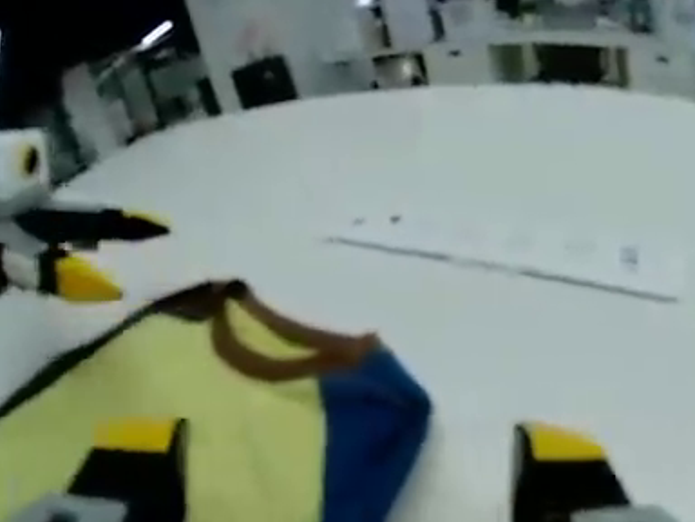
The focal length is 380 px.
Which of the spot at pixel x=288, y=58 and the spot at pixel x=120, y=158 is at the greater distance from the camera?
Answer: The spot at pixel x=288, y=58.
Checking: how far is the spot at pixel x=328, y=501 from my camera right now? Roughly is fine. Write numbers in words.
Answer: Thirteen centimetres.
i need the depth for the spot at pixel x=373, y=75
Roughly is fine. Write numbers in words.
Answer: Two hundred eighty-eight centimetres.
Measure how far the spot at pixel x=656, y=167 and the spot at pixel x=288, y=58 are from each other. Roughly is fine. Write numbers in words.
Answer: Two hundred sixty-nine centimetres.
